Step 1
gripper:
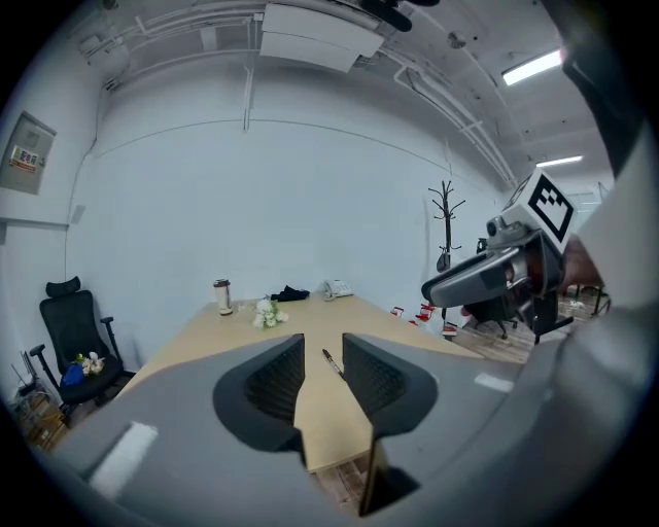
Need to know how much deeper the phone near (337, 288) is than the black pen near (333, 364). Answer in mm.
658 mm more distance.

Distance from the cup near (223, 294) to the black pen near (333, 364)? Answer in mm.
It's about 650 mm.

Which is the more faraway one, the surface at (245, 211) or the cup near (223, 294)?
Probably the surface at (245, 211).

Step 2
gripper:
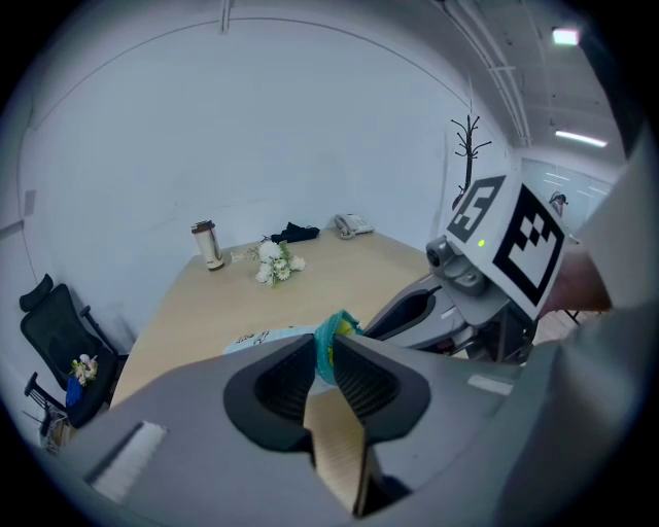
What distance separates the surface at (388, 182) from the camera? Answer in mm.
Around 1007 mm.

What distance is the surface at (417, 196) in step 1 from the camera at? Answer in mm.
1553 mm.

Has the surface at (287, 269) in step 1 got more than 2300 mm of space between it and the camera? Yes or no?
No.

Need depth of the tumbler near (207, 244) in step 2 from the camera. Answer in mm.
Roughly 477 mm.

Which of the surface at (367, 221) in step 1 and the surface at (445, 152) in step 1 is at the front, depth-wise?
The surface at (367, 221) in step 1 is the nearer one.

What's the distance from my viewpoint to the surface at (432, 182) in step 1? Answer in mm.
It's about 1681 mm away.

